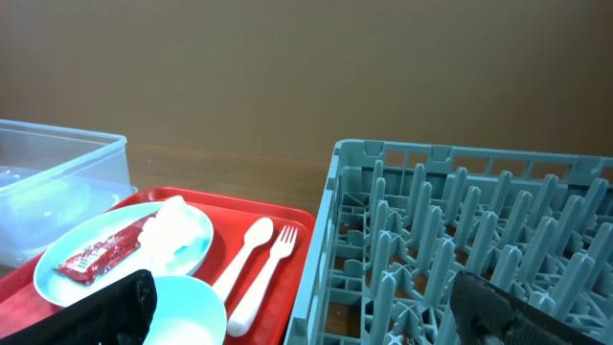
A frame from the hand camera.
### Which direction, right or left, gets the small pale blue bowl at 190,317 over to the pale blue plate at 62,291?
Left

### In the photo, which way is toward the pale blue plate at 62,291 for the gripper, vertically speaking?
Down

### quick one: in the image, would the small pale blue bowl at 190,317 go down or up to get to the red sachet wrapper?
Up

### Which way, left or right, should the small pale blue bowl at 190,317 be dragged across the image to reach the red sachet wrapper?
Left

